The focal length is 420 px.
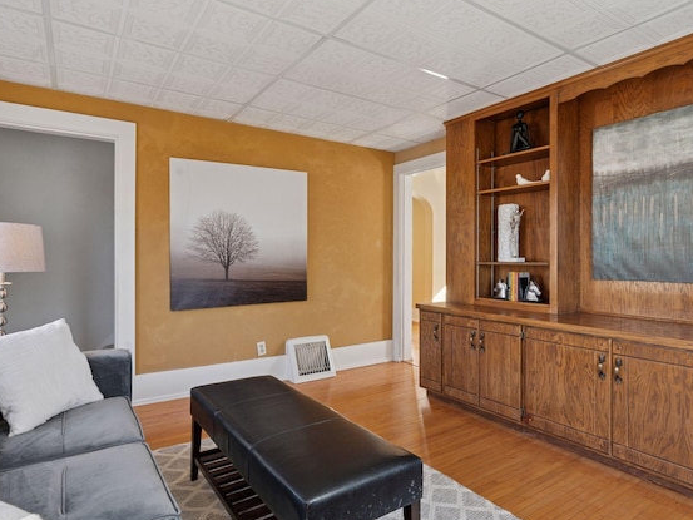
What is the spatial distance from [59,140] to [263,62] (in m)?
2.80

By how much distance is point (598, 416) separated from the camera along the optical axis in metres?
2.53

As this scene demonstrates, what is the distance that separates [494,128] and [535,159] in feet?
1.84

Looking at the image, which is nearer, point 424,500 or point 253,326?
point 424,500

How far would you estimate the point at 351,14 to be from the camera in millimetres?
2184

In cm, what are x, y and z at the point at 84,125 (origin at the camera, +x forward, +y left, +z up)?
(329, 207, 106)

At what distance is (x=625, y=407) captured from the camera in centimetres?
241

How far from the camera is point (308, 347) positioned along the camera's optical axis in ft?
14.4

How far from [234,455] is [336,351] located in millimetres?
2920

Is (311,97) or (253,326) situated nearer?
(311,97)

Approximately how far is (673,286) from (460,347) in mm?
1475

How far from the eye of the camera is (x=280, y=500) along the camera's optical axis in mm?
1437

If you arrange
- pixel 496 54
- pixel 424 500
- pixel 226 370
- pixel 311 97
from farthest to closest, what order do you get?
pixel 226 370
pixel 311 97
pixel 496 54
pixel 424 500

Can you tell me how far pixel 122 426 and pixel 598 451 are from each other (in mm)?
2652

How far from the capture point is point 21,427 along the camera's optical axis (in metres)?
1.83

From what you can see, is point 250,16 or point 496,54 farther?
point 496,54

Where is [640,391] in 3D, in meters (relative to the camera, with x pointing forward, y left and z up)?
(2.34, -1.63, -0.73)

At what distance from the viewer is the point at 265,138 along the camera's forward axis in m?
4.20

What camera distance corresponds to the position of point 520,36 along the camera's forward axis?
243 centimetres

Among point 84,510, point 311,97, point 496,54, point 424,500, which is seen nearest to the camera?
point 84,510

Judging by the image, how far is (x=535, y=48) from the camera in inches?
101

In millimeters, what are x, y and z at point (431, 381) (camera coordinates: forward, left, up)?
(3683, -746, -1068)

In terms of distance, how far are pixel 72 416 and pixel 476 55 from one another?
9.89ft
